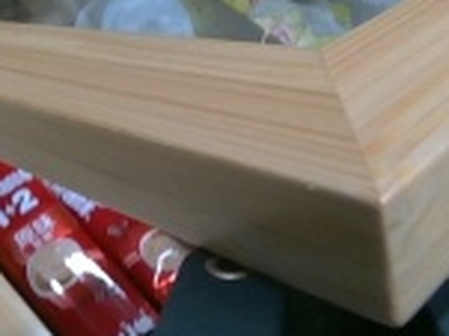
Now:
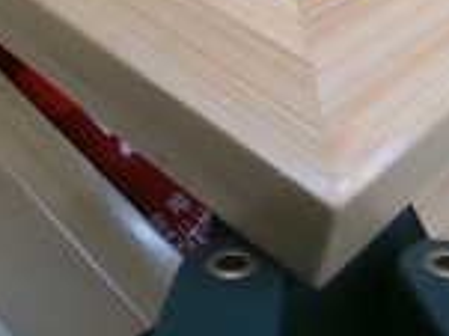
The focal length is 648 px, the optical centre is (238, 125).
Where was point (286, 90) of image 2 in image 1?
moved
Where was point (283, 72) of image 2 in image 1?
moved
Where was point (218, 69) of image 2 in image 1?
moved
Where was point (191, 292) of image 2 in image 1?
on the gripper
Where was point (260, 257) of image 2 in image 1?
on the gripper
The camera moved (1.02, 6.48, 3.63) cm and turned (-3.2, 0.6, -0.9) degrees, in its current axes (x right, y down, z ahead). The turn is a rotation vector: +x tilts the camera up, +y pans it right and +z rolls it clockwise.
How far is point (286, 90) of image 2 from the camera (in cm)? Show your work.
Match in image 1: it moved, so can't triangulate
Depth ≈ 6.8 cm
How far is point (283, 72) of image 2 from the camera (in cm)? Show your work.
Match in image 1: it moved, so can't triangulate
Depth ≈ 6.9 cm
